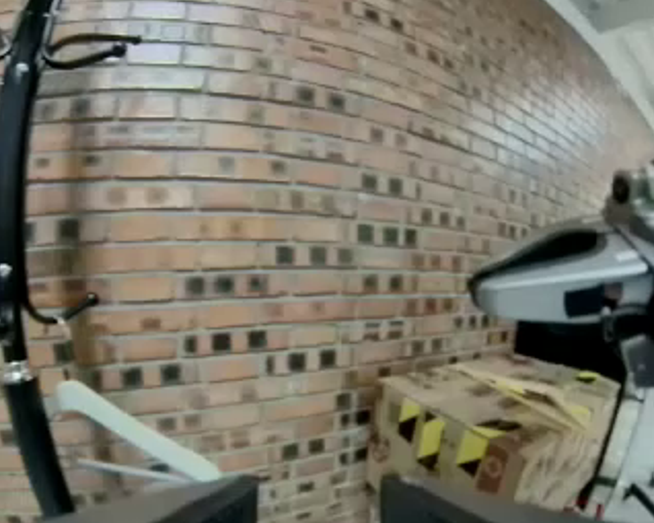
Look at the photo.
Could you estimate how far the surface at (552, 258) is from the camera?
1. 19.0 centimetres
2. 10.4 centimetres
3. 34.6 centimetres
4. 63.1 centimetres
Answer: 1
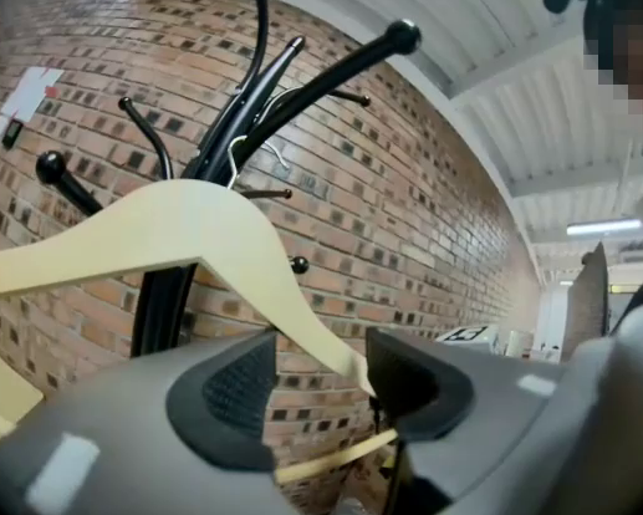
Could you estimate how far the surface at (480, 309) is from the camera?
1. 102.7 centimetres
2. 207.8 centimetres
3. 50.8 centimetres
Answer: 1
